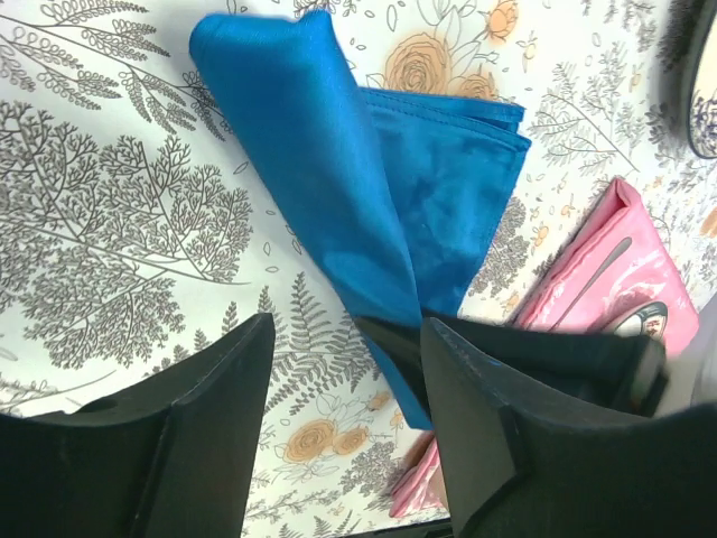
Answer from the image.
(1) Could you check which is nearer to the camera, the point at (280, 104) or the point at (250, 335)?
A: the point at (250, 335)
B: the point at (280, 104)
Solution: A
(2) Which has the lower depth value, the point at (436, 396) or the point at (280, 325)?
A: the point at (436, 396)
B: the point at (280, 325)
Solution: A
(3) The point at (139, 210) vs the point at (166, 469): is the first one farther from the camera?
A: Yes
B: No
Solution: A
